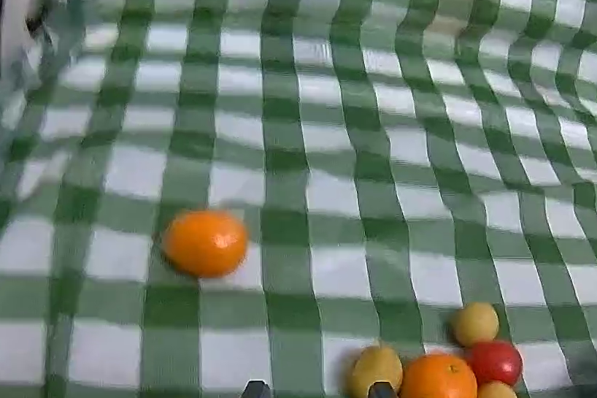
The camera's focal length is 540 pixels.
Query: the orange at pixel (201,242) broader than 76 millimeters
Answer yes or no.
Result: No
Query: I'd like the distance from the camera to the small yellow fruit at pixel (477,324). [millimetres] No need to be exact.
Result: 287 millimeters
